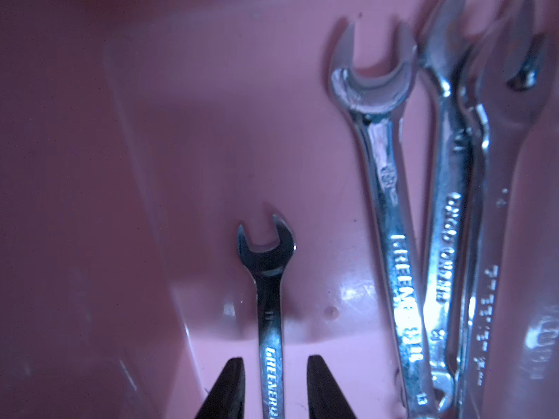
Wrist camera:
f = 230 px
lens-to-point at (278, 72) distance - 0.075 m
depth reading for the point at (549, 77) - 0.067 m
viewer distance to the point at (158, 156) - 0.084 m
